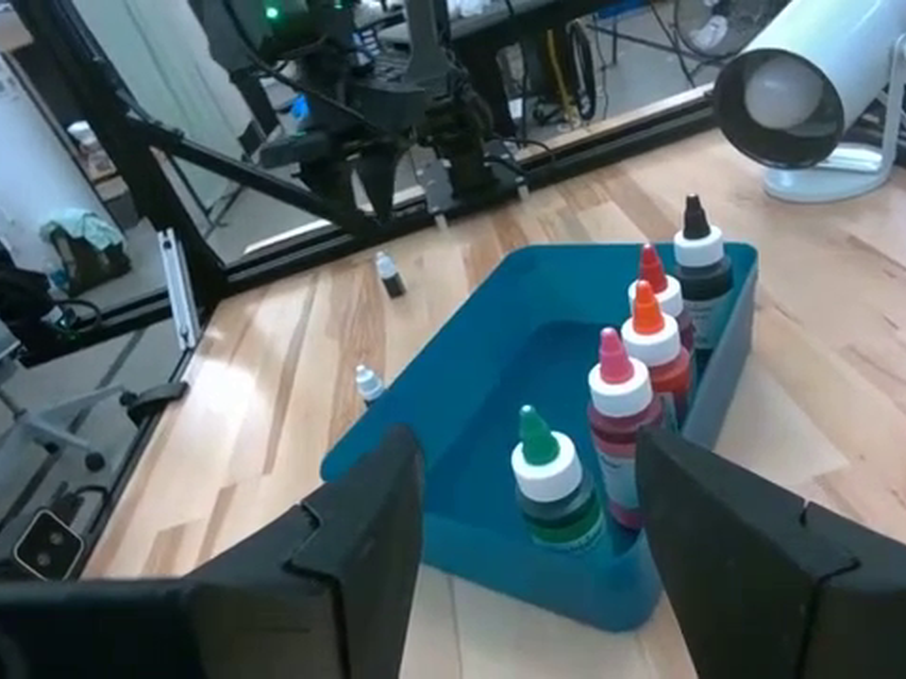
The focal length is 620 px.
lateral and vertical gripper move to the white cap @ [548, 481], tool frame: right: 0.8 inches, down: 3.3 inches
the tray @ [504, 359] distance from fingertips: 14.6 inches
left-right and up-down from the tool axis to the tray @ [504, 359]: right: 0.5 inches, down: 4.9 inches
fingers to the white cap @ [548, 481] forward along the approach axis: 4.6 inches
